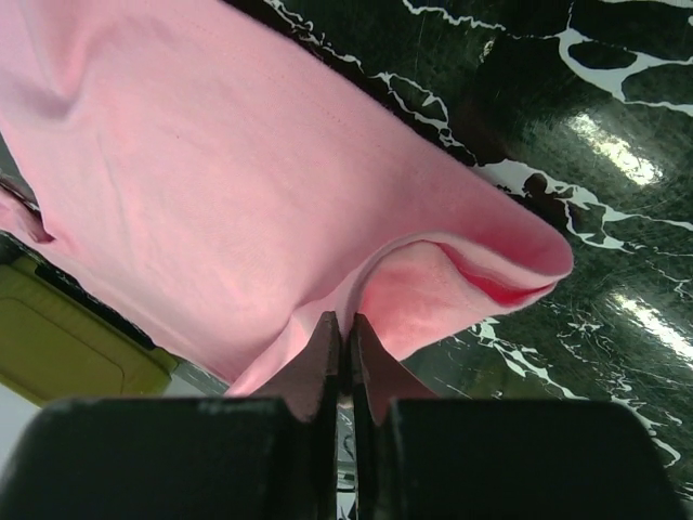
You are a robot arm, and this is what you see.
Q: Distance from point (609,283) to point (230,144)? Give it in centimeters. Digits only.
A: 16.8
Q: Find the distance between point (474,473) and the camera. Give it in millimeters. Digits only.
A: 30
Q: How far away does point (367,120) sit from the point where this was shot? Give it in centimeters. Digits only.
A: 14.6
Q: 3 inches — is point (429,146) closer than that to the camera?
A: no
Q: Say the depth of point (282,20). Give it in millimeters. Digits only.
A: 136
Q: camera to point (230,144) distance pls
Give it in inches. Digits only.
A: 7.7
